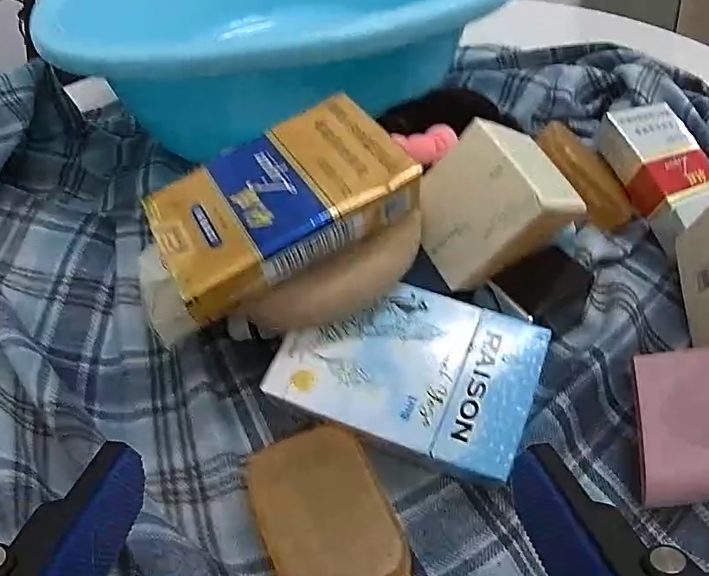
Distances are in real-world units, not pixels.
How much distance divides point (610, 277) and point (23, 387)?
0.851 feet

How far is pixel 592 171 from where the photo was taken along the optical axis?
24.2cm

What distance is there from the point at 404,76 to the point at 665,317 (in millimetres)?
172

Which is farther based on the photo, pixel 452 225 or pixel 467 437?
pixel 452 225

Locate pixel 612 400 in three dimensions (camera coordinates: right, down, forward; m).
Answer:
(0.102, 0.043, 0.188)

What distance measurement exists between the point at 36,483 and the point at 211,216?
0.11 metres

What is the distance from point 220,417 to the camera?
0.19m

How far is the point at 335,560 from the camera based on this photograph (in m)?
0.14

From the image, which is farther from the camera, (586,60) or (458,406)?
(586,60)

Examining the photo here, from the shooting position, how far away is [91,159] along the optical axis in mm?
339

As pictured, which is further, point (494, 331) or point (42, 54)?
point (42, 54)

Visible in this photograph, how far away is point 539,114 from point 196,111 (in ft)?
0.68

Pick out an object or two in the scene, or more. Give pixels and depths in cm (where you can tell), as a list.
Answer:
- blue bowl (277,23)
- brown soap (327,521): 14.9 cm

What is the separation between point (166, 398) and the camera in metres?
0.20

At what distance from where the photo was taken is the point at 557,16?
53.7 centimetres

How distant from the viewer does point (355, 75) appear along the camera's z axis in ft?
0.78

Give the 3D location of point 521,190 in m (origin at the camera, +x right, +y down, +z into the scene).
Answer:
(0.058, -0.034, 0.176)

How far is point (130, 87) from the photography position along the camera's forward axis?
245 millimetres
